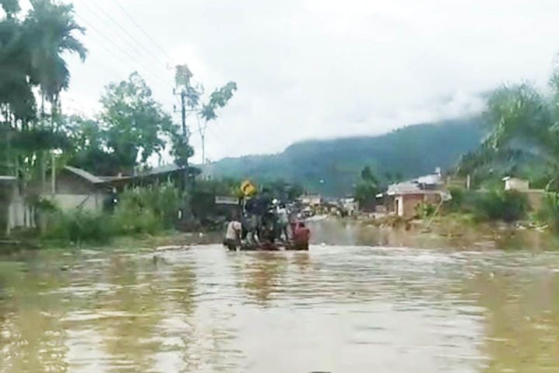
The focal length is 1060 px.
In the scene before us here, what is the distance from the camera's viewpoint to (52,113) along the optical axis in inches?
1137

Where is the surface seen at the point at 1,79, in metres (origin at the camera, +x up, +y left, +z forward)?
(2.62, 6.83, 26.12)

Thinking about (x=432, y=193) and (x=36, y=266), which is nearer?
(x=36, y=266)

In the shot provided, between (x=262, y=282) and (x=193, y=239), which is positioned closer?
(x=262, y=282)

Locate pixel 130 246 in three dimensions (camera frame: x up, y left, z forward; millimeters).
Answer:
(-1619, 4037, 28797)

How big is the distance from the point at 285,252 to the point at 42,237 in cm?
772

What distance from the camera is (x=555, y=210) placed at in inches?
1193

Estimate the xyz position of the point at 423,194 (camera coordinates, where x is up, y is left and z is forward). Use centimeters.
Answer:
(-27, -476, 3519)

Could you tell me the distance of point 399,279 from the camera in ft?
52.7

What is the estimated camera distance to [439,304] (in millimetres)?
12211

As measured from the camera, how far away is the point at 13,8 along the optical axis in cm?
2623

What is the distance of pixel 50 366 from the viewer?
770cm

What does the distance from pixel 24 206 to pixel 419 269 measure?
14.4 metres

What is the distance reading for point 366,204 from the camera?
36.1 m

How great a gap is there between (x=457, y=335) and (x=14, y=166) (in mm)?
21168

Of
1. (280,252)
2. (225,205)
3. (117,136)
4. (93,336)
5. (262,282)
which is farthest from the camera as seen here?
(117,136)

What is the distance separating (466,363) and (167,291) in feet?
22.6

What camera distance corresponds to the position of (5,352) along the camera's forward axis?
27.7 ft

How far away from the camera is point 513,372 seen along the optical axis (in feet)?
24.5

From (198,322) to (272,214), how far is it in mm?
14747

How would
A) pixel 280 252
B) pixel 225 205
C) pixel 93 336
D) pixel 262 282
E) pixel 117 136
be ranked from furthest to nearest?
pixel 117 136 → pixel 225 205 → pixel 280 252 → pixel 262 282 → pixel 93 336

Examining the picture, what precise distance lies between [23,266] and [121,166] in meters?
17.2

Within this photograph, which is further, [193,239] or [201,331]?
[193,239]
